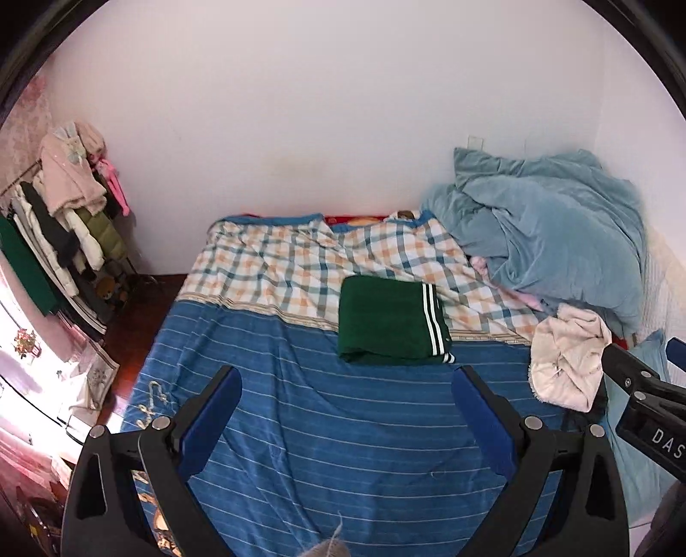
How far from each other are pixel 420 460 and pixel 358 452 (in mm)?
149

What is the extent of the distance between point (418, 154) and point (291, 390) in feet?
3.306

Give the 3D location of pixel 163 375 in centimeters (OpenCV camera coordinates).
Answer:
(-56.5, 26.6, 64.6)

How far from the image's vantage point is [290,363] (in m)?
0.713

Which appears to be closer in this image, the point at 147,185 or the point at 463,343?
the point at 463,343

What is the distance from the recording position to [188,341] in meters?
0.735

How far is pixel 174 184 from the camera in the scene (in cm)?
108.8

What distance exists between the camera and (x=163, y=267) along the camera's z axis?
1519 mm

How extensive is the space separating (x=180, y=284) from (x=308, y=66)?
1542mm

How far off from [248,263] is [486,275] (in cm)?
90.8

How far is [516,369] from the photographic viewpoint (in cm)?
64.6

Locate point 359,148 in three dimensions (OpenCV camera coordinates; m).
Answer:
(0.058, -0.589, 0.981)

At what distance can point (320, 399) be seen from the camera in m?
0.635

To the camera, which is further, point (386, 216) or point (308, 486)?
point (386, 216)

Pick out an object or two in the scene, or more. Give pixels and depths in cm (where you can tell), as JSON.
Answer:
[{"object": "bed sheet", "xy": [343, 429], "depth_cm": 57.8}, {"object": "rumpled light blue duvet", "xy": [549, 232], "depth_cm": 58.2}, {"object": "crumpled cream garment", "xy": [568, 356]}, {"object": "dark green garment", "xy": [388, 319], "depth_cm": 72.1}]

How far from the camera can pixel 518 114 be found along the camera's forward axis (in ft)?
2.454

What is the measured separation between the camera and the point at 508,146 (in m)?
0.870

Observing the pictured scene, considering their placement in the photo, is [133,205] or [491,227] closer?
[491,227]
